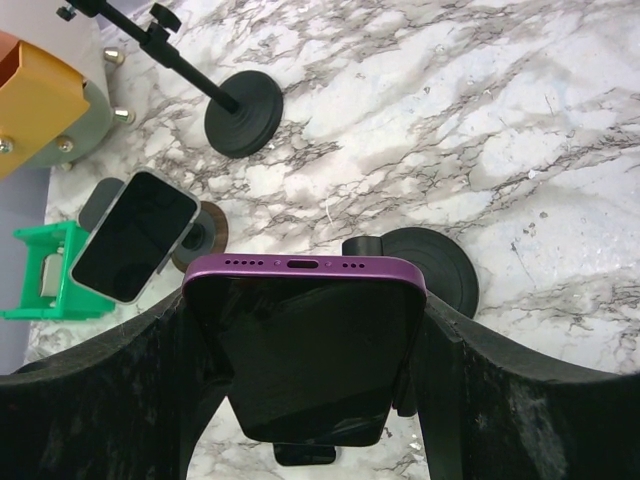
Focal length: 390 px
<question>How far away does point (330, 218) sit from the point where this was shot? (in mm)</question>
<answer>413</answer>
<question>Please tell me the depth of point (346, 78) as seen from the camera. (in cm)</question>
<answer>43.7</answer>
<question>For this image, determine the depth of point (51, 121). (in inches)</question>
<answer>19.0</answer>
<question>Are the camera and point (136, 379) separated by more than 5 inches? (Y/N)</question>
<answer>N</answer>
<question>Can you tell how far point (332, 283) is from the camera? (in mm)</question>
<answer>111</answer>
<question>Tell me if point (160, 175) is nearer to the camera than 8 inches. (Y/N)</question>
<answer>N</answer>
